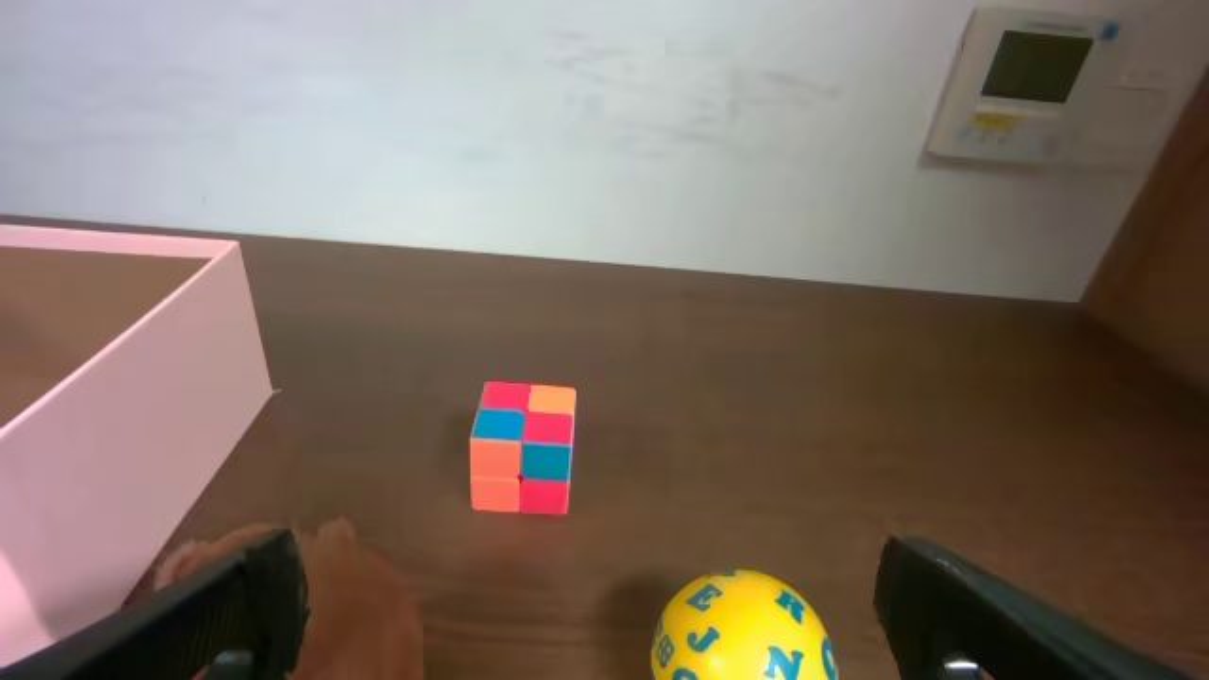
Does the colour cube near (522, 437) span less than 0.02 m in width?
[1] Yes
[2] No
[2] No
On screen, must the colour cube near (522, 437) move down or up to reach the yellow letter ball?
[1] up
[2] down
[2] down
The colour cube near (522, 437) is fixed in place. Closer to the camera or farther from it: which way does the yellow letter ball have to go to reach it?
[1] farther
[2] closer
[1] farther
